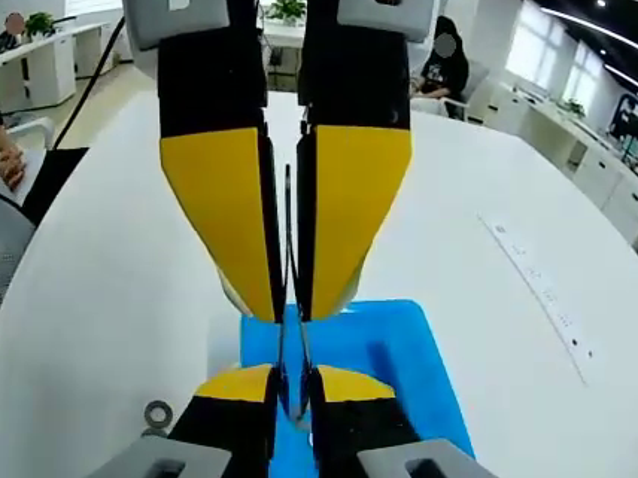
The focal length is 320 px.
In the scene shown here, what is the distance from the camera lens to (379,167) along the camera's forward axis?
0.064 meters

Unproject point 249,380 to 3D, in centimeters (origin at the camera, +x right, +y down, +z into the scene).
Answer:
(-2.1, 4.5, 9.1)

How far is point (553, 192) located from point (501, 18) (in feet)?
13.950

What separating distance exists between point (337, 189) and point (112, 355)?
0.215m

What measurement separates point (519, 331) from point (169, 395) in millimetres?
326

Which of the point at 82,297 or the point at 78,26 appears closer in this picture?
the point at 82,297

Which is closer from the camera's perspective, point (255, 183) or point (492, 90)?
point (255, 183)

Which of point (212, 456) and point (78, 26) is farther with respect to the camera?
point (78, 26)

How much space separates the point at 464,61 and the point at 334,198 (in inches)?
94.95

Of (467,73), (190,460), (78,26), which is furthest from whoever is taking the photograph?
(78,26)

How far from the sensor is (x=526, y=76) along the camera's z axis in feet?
12.156

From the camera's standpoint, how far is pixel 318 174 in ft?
0.209

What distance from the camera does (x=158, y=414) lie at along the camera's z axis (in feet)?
0.534

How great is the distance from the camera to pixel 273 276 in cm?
7.3

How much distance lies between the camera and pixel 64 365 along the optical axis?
0.527ft

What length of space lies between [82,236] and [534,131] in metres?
3.173

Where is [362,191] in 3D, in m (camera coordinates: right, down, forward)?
(0.009, -0.010, 0.066)

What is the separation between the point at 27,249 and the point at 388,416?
0.348m

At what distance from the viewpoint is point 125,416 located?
0.154 meters

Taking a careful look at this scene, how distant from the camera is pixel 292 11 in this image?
8.141 feet

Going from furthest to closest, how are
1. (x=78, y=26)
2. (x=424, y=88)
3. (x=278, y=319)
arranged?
1. (x=78, y=26)
2. (x=424, y=88)
3. (x=278, y=319)

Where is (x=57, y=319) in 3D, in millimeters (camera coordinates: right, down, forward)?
(-210, 69, 184)

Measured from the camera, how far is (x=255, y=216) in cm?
6.5
